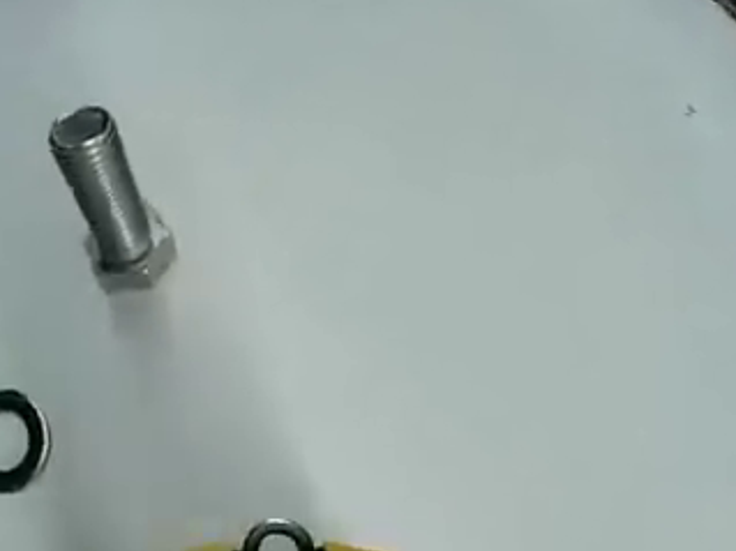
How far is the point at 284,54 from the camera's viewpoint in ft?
0.816

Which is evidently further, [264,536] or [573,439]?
[573,439]

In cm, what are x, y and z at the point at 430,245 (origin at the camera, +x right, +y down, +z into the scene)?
(2.6, -1.2, 19.9)

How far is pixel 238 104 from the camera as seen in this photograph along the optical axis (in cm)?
22.1

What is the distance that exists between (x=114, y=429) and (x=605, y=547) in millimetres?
187

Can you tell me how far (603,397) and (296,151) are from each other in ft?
0.550

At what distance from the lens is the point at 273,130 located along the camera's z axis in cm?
21.5

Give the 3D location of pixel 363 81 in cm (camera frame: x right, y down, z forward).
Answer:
(0.2, -10.3, 24.6)

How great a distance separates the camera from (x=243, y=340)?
16.2 centimetres

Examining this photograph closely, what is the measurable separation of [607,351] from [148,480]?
0.188 m

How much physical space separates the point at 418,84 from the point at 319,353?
16.6 cm

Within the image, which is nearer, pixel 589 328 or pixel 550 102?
pixel 589 328

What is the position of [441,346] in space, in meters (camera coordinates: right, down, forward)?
(0.028, 0.025, 0.177)

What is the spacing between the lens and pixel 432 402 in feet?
0.544

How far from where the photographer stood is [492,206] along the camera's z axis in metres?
0.218

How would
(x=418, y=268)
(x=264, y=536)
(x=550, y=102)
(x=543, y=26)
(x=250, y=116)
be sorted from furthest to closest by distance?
1. (x=543, y=26)
2. (x=550, y=102)
3. (x=250, y=116)
4. (x=418, y=268)
5. (x=264, y=536)

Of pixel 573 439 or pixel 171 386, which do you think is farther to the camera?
pixel 573 439

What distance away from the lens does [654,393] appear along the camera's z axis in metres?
0.192

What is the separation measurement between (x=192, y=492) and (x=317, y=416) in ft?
0.155

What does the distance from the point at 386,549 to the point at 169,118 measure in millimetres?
203

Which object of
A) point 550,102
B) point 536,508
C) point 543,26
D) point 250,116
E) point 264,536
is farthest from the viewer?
point 543,26

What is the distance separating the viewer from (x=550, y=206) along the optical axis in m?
0.229

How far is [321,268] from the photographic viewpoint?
0.182m
